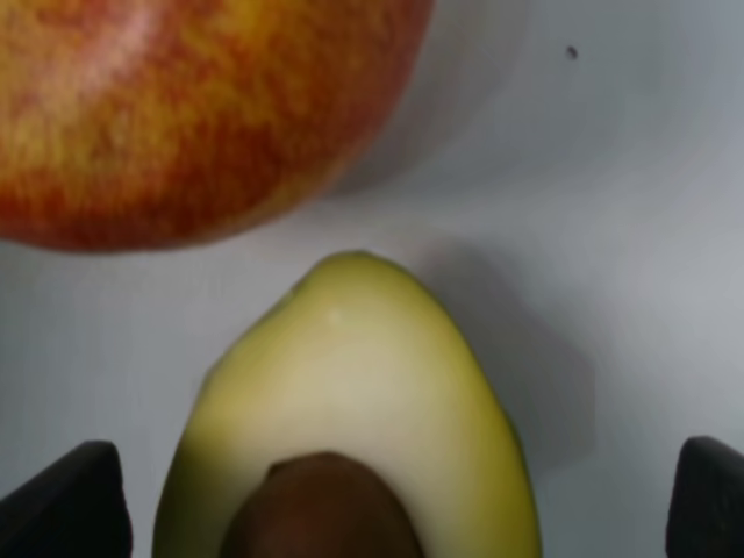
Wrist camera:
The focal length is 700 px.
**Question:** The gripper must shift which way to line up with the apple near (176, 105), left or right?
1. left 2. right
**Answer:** 1.

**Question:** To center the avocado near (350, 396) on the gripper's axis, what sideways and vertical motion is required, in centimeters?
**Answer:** Left by 0.8 cm, up by 1.2 cm.

